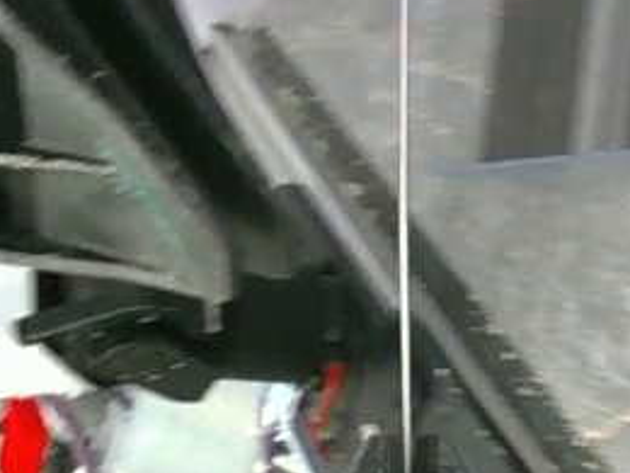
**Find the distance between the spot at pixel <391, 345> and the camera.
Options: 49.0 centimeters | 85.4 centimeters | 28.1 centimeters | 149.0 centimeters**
49.0 centimeters

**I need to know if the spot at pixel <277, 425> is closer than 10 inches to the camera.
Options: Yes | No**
No

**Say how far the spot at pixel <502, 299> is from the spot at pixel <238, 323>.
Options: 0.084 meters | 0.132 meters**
0.132 meters

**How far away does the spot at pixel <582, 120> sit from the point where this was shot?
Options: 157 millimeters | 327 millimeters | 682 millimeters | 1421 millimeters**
327 millimeters

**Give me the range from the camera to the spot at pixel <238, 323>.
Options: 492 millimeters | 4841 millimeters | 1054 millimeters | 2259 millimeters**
492 millimeters

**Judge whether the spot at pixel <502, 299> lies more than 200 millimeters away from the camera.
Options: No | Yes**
Yes

